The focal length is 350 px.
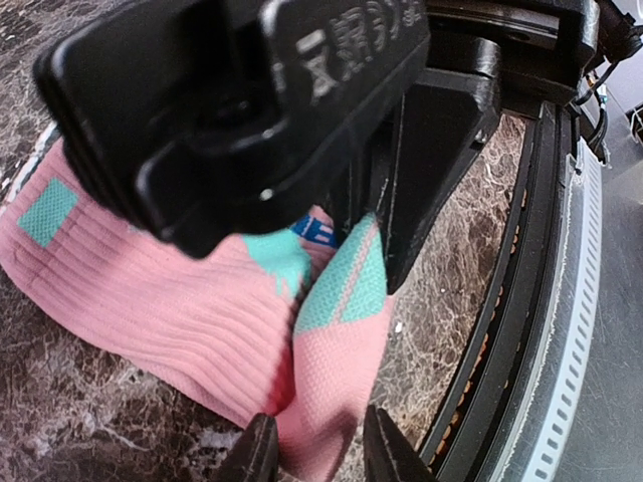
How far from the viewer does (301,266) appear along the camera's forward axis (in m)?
0.122

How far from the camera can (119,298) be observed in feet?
0.325

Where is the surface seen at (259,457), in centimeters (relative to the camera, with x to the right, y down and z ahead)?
(-1.2, 4.7, 6.5)

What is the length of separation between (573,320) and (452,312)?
12.5 cm

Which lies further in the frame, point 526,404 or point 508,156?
point 508,156

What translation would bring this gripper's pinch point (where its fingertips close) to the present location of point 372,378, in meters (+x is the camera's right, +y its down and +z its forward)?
(0.017, -0.008, 0.015)

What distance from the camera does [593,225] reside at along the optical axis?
0.248 metres

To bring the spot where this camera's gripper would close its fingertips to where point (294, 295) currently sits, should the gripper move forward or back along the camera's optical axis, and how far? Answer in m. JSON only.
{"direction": "forward", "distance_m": 0.027}

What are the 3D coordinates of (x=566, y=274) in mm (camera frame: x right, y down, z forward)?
(188, 24, 209)

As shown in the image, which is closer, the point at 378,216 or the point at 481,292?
the point at 378,216

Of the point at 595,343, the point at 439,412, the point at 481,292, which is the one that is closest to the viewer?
the point at 439,412

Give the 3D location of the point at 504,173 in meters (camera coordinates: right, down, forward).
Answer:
(0.137, -0.050, 0.218)

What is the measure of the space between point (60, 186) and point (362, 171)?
0.348 feet

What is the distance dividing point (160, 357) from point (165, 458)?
0.043m

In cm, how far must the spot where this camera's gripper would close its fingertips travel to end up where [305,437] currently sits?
0.9

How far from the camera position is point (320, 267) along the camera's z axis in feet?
0.417

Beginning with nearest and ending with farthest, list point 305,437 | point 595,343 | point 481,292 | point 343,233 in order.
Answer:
point 305,437
point 343,233
point 481,292
point 595,343

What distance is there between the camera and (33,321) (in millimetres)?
101

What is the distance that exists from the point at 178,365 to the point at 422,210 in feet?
0.299

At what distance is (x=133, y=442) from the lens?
102mm

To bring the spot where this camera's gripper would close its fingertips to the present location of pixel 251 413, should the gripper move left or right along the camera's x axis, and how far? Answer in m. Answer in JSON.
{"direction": "left", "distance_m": 0.023}

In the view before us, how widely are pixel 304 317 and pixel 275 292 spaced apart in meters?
0.014

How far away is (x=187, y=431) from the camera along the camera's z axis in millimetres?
110

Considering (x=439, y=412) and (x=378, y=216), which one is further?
(x=439, y=412)

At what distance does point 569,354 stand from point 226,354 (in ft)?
0.749

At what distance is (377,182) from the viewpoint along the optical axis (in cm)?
11.5

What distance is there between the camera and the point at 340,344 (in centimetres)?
10.2
